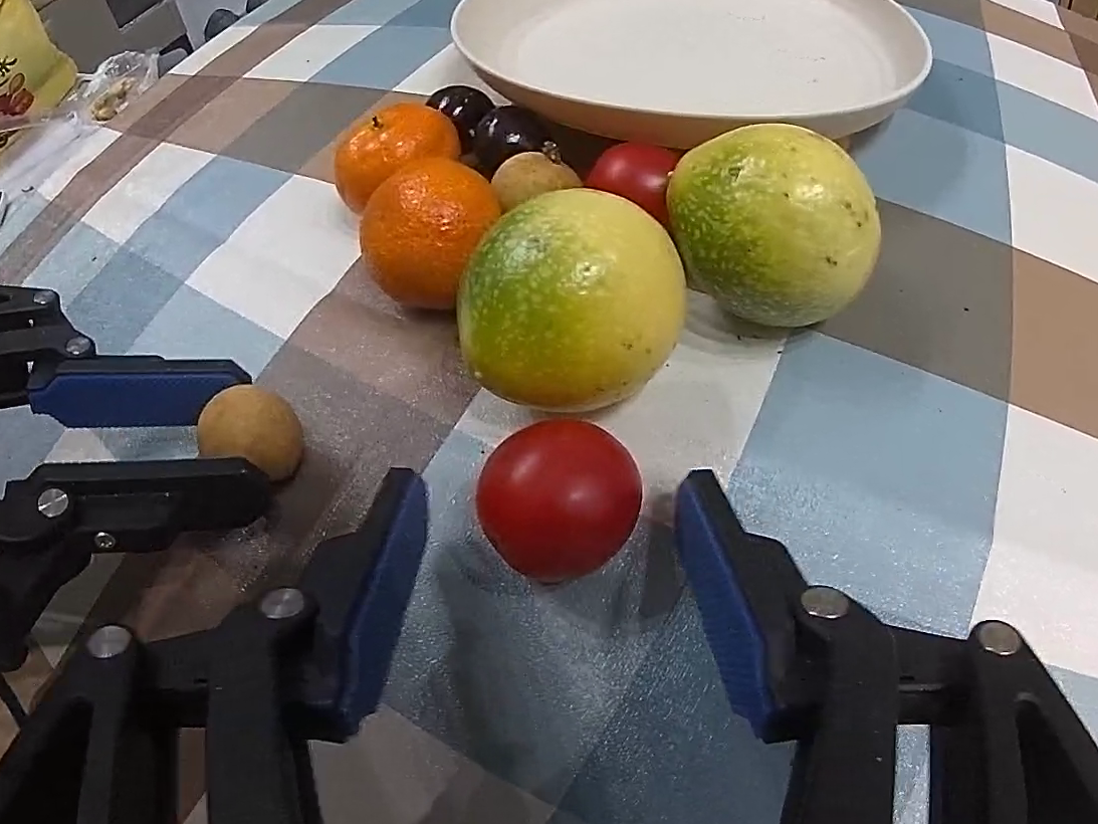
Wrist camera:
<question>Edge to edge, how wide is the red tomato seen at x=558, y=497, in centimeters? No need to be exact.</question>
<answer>4 cm.</answer>
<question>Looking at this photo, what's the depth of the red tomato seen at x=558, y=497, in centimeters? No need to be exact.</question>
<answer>12 cm.</answer>
